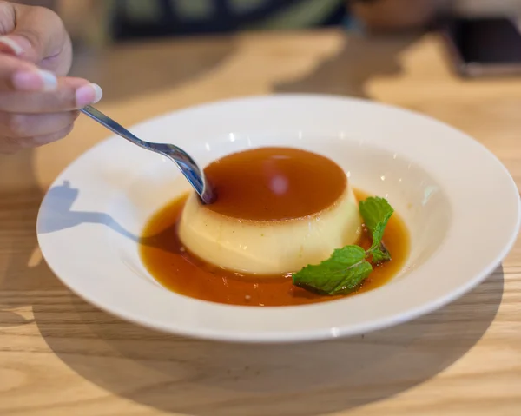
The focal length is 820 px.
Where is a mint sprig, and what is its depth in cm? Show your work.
Pixel: (350, 256)
Edge pixels: (317, 292), (392, 209)
Size in pixels = sqrt((392 - 317)^2 + (292 - 209)^2) = 112 px
Real size ≈ 4.4 cm
Distance from the camera = focal length * real size / size in pixels = 820 * 4.4 / 112 = 32.2 cm
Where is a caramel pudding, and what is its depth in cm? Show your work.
Pixel: (271, 212)
Edge pixels: (179, 227), (356, 200)
Size in pixels = sqrt((356 - 179)^2 + (227 - 200)^2) = 179 px
Real size ≈ 7.9 cm
Distance from the camera = focal length * real size / size in pixels = 820 * 7.9 / 179 = 36.2 cm
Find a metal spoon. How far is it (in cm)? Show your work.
Pixel: (162, 150)
Edge pixels: (84, 107), (214, 194)
Size in pixels = sqrt((214 - 84)^2 + (194 - 107)^2) = 156 px
Real size ≈ 6.9 cm
Distance from the camera = focal length * real size / size in pixels = 820 * 6.9 / 156 = 36.3 cm
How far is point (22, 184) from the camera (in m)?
0.42
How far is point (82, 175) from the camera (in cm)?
37.3
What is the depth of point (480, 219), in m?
0.33
